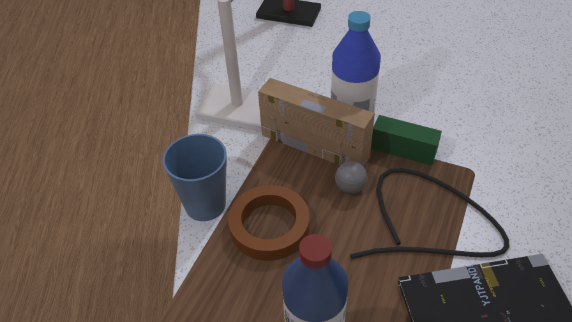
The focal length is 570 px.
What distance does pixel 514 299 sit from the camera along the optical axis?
698 mm

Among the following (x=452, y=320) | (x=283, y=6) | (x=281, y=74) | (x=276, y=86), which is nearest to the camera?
(x=452, y=320)

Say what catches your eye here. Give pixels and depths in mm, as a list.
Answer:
- bottle (315, 284): 538 mm
- box (315, 123): 832 mm

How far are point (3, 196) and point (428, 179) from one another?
1.741m

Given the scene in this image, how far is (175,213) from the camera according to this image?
198.4 centimetres

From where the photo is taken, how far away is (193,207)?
779mm

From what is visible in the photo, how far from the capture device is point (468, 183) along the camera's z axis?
838mm

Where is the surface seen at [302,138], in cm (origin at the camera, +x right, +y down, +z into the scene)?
(2.6, -3.4, 87.1)

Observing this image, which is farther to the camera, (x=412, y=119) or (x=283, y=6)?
(x=283, y=6)

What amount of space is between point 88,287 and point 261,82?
1.122m

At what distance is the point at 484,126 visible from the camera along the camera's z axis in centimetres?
91.7

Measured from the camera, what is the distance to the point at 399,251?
0.759 m

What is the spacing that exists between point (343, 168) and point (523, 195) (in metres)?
0.265

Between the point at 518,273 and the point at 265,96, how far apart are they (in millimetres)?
424

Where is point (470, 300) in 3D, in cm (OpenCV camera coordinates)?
(22.8, 17.2, 70.0)

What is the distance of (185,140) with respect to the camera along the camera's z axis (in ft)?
2.548

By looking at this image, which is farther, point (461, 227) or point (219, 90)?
point (219, 90)

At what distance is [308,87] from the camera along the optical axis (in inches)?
39.12
